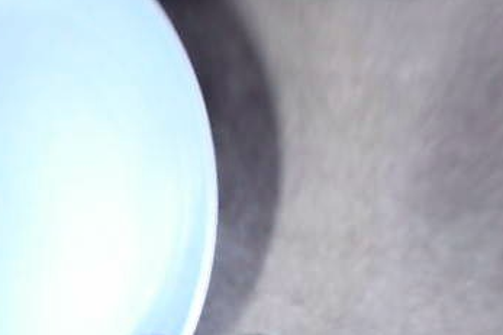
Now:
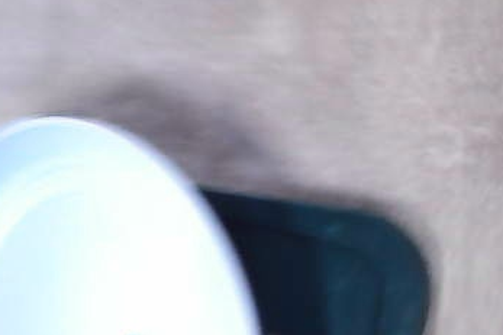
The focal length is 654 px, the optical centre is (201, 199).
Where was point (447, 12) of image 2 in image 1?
out of view
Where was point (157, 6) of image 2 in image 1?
out of view
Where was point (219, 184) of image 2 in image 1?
out of view
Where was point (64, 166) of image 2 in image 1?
out of view
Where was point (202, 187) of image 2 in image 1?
out of view
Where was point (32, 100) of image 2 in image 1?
out of view
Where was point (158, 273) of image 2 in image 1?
out of view
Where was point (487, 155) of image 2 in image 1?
out of view
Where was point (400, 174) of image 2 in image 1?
out of view
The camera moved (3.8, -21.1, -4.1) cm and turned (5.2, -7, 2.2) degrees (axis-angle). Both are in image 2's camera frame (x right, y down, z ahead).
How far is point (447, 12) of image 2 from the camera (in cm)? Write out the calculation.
In image 1: out of view, so can't triangulate
Depth ≈ 20.7 cm
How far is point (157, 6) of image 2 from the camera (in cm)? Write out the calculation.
In image 1: out of view, so can't triangulate
Depth ≈ 27.1 cm
